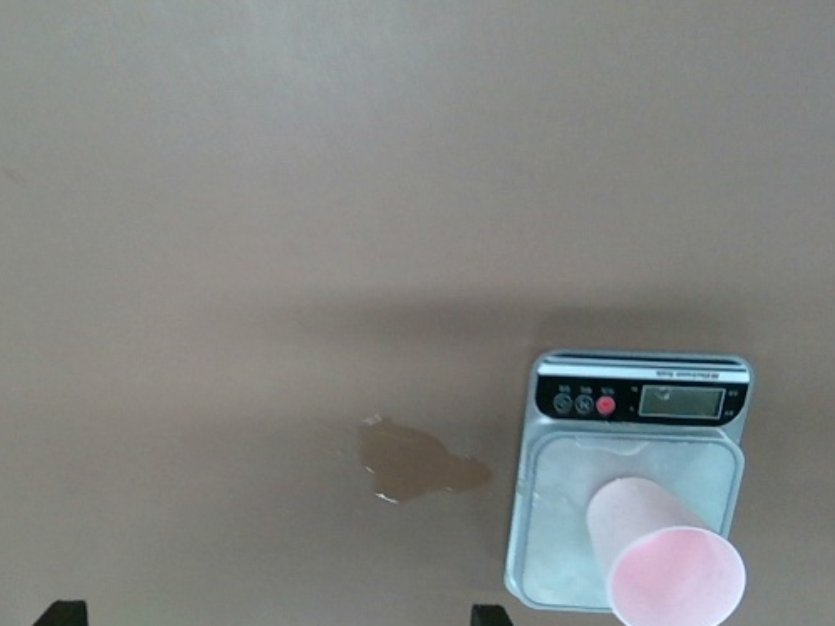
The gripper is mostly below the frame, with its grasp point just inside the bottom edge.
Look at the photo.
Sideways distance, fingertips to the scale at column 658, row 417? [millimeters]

right 238 millimeters

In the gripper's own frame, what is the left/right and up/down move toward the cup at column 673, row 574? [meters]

right 0.211 meters and down 0.071 meters

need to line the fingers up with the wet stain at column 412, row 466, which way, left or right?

right

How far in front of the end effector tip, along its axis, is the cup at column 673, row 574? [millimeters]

200 millimeters

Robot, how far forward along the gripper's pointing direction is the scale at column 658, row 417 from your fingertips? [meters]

0.277 meters

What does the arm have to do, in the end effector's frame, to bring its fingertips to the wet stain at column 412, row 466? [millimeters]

right 77 millimeters, down 36 millimeters and forward 327 millimeters

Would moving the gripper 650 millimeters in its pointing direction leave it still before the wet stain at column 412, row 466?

no

